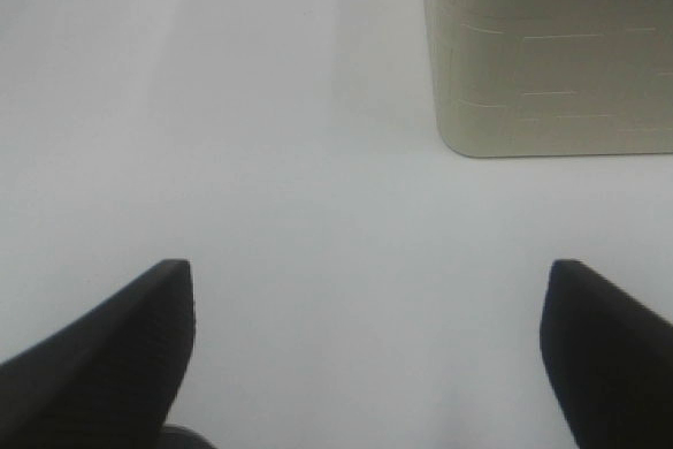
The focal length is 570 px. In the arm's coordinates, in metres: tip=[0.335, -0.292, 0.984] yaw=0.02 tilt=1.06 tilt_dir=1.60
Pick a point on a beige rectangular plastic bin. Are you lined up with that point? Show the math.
Beige rectangular plastic bin: pixel (574, 69)
Spot straight below the gripper: below the image
Offset right in the image ~ 0.121 m
Offset up in the image ~ 0.195 m
Image right, in the arm's axes = (cos(yaw), sin(yaw)) = (cos(0.02), sin(0.02)) = (1.000, 0.020)
Image up, in the arm's axes = (-sin(yaw), cos(yaw)) = (-0.020, 1.000)
Move = offset right * image right + offset up * image up = 0.121 * (1.000, 0.020) + 0.195 * (-0.020, 1.000) = (0.117, 0.197) m
Target = tip + move = (0.335, -0.292) + (0.117, 0.197) = (0.452, -0.095) m
Distance to move = sqrt(0.117**2 + 0.197**2) = 0.229 m
Lined up (within 0.02 m)? 0.229 >= 0.02, so no
